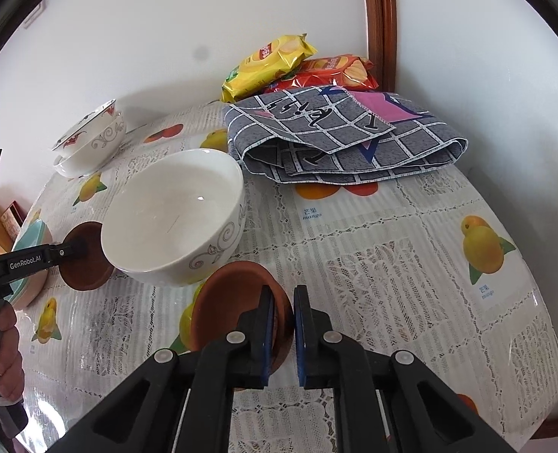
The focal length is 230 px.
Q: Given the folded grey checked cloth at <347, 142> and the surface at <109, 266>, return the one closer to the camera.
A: surface at <109, 266>
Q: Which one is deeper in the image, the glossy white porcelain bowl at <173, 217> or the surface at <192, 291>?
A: glossy white porcelain bowl at <173, 217>
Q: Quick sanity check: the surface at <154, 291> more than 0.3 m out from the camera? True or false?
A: False
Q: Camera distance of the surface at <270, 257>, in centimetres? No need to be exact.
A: 18
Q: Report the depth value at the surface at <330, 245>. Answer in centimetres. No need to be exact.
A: 18
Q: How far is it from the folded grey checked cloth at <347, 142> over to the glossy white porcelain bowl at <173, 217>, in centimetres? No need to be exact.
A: 19
